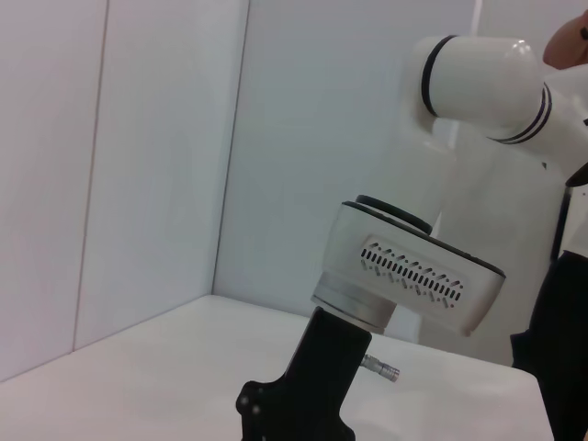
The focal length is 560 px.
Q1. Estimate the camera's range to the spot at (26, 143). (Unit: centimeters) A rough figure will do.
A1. 57 cm

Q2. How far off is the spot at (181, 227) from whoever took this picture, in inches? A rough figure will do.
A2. 36 in

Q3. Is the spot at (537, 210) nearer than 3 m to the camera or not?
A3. Yes

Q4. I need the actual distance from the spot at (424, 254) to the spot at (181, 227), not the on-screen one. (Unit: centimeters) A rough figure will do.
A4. 59 cm

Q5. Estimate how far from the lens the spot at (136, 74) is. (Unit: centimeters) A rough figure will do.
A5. 73 cm

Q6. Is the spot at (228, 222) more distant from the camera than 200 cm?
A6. No

